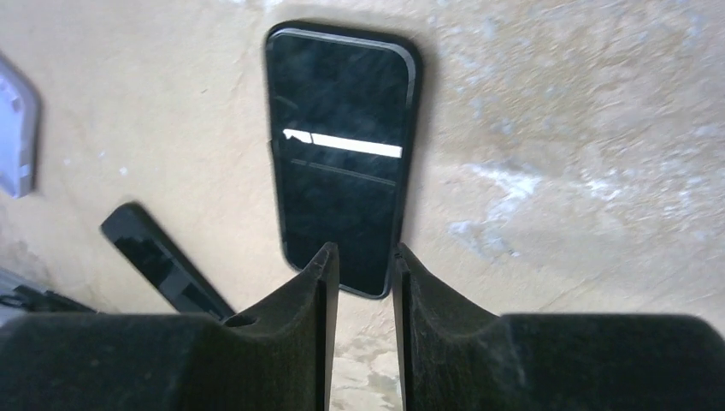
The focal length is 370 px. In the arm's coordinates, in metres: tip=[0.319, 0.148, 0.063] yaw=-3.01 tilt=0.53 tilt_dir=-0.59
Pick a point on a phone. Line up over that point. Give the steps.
Phone: pixel (343, 72)
Spot straight below the gripper: (403, 198)
Error right in the image ≈ -0.030 m
Error up in the image ≈ 0.058 m
Image right, in the arm's axes = (cos(yaw), sin(yaw)) = (cos(-3.01), sin(-3.01)) = (-0.991, -0.131)
Image up, in the arm's axes = (-sin(yaw), cos(yaw)) = (0.131, -0.991)
Move = error right · image right + error up · image up = -0.030 · (-0.991, -0.131) + 0.058 · (0.131, -0.991) = (0.037, -0.054) m
New position = tip + move = (0.319, 0.148) + (0.037, -0.054) = (0.356, 0.094) m
Distance to move = √(0.037² + (-0.054)²) = 0.065 m
Lined up before moving (within 0.02 m)? 0.065 ≥ 0.02, so no
